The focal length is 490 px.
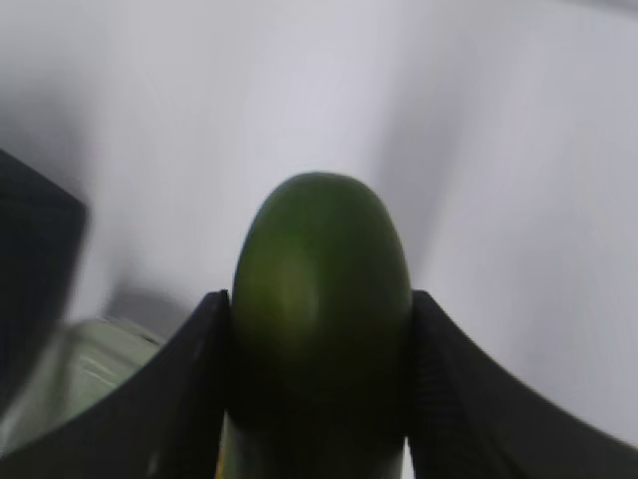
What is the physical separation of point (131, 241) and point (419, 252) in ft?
0.681

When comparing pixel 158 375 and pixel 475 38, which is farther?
pixel 475 38

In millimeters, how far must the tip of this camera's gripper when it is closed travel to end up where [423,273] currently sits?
222

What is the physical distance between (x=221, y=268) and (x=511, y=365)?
0.670 ft

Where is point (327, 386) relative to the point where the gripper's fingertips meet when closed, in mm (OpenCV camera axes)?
(2, 7, -26)

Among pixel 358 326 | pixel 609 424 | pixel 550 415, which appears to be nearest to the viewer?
pixel 550 415

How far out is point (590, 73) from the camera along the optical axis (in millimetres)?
340

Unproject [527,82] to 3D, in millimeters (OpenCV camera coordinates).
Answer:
(144, -97, 344)

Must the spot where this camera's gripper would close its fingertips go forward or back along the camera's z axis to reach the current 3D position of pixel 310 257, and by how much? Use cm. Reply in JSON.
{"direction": "back", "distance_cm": 2.5}

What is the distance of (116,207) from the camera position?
1.195ft

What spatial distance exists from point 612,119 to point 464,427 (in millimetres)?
331

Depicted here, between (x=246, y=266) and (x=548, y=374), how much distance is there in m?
0.277

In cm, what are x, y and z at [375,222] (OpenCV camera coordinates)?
(1.2, 0.0, 10.6)

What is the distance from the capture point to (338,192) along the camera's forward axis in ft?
0.341

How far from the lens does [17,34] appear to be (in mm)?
388

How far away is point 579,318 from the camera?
0.315 meters

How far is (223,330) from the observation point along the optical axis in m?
0.099

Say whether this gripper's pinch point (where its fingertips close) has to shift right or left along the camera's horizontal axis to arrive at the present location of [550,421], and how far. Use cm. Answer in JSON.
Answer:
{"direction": "right", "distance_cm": 3.3}

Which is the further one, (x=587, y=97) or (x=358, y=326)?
(x=587, y=97)

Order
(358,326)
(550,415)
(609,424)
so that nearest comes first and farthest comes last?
1. (550,415)
2. (358,326)
3. (609,424)

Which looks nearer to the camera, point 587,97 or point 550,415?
point 550,415

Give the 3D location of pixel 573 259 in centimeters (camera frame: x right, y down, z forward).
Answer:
(16.5, 2.5, 32.2)

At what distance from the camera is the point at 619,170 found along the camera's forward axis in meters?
0.327

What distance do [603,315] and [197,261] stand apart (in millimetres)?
273

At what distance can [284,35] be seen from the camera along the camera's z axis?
368 mm

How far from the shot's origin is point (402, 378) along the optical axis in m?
0.103

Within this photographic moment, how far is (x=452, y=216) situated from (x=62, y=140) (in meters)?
0.296
